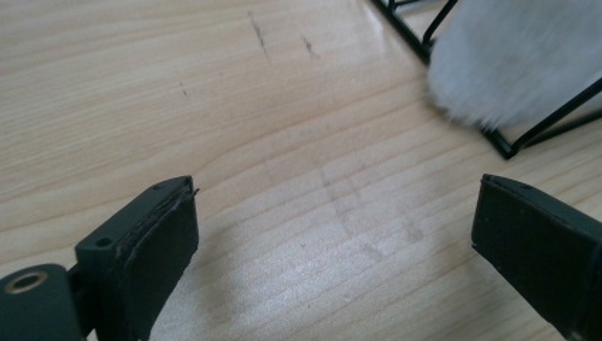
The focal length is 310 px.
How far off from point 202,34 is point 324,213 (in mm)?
116

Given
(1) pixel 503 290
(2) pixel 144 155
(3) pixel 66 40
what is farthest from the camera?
(3) pixel 66 40

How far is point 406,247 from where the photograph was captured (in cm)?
10.8

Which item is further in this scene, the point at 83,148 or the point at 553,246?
the point at 83,148

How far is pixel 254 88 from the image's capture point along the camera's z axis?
14.3 cm

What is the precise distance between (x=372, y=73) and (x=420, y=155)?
0.05 metres

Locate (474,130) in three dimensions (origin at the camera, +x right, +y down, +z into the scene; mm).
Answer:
(72, -17, 128)

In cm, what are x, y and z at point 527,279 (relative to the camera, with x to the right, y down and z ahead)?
(5.4, 2.6, 7.4)

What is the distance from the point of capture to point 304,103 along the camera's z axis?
0.14 m

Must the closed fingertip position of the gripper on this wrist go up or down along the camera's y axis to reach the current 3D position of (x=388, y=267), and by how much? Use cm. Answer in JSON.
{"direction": "down", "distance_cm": 2.6}

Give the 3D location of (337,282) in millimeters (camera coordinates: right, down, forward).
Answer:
(12, 38, 104)

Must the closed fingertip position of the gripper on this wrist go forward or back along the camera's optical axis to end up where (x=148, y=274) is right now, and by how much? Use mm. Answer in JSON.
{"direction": "back", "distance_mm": 47}

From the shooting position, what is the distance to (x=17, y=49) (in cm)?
16.2

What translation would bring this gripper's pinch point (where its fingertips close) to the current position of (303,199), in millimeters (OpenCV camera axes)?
(-9, 4, 4)

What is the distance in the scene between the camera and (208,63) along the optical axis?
152 mm

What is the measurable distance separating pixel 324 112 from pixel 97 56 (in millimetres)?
122

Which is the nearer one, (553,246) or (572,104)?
(553,246)

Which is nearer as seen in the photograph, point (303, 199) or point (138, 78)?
point (303, 199)

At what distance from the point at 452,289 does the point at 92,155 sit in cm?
14.9

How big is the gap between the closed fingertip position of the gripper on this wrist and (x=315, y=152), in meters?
0.02

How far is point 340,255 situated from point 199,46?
0.409ft

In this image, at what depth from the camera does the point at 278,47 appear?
0.15m

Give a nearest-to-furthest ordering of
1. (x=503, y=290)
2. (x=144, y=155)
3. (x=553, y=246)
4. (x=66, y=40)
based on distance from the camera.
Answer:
(x=553, y=246) → (x=503, y=290) → (x=144, y=155) → (x=66, y=40)

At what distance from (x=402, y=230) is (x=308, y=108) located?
6.5 centimetres

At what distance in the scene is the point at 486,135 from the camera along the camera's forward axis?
4.97 inches

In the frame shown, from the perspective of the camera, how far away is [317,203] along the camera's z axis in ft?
0.38

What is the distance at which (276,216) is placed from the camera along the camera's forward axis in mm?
115
